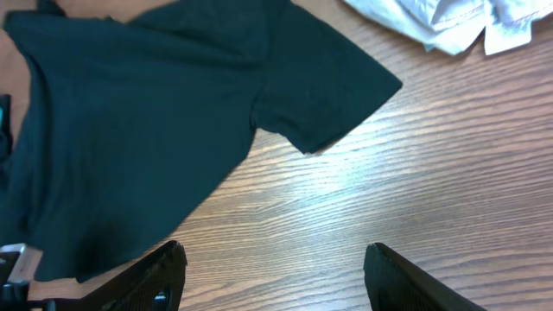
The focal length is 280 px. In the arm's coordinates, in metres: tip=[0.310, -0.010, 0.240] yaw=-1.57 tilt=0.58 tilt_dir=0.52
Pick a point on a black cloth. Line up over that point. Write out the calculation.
Black cloth: at (158, 87)
Where the gripper would land: (339, 197)
Offset right in the image ≈ -0.268 m
Offset up in the image ≈ 0.157 m
Image right, in the arm's axes = (cos(yaw), sin(yaw)) = (cos(-1.57), sin(-1.57)) = (0.001, -1.000)
Image up, in the arm's axes = (-sin(yaw), cos(yaw)) = (1.000, 0.001)
Move = offset right × image right + offset up × image up = -0.268 × (0.001, -1.000) + 0.157 × (1.000, 0.001) = (0.157, 0.268) m
Goal = tip + move = (0.310, -0.010) + (0.157, 0.268) = (0.467, 0.258) m
Length of the move = √(0.157² + 0.268²) = 0.311 m
Already lined up (within 0.02 m)? 0.311 ≥ 0.02, so no
